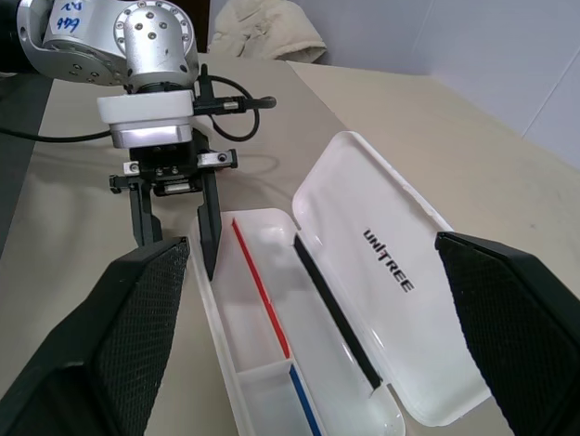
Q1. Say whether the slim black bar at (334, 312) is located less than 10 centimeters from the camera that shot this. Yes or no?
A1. no

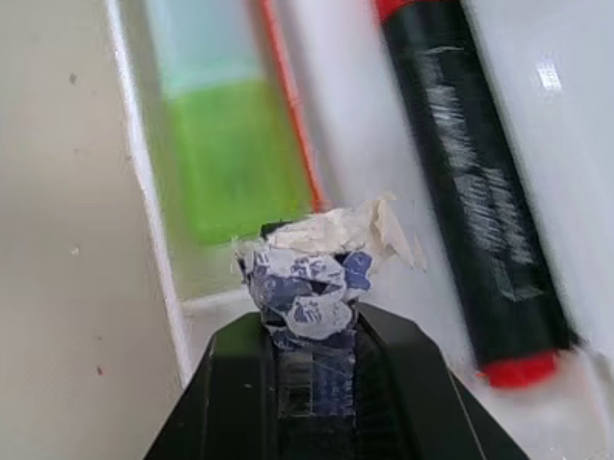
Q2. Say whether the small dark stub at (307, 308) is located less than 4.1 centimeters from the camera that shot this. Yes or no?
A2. no

